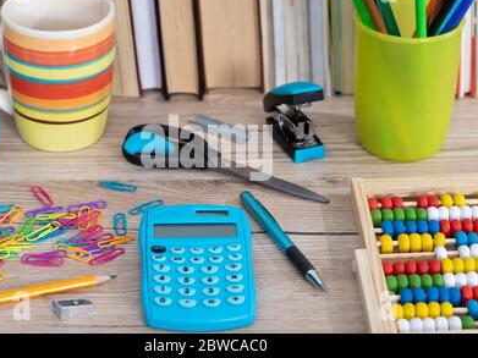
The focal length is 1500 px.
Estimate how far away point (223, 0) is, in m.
1.10
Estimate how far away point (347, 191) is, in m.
1.02
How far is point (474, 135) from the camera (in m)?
1.07
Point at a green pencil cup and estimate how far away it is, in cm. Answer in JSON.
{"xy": [405, 88], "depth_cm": 101.3}
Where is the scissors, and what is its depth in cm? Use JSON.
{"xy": [196, 157], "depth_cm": 105.2}
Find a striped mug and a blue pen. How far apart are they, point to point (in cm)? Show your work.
Striped mug: pixel (51, 64), depth: about 102.9 cm
Blue pen: pixel (281, 238), depth: about 97.6 cm
Offset across the image: about 19.5 cm
Depth offset = 102.9 - 97.6 = 5.3 cm
Total distance = sqrt(offset across the image^2 + depth offset^2) = sqrt(19.5^2 + 5.3^2) = 20.2 cm
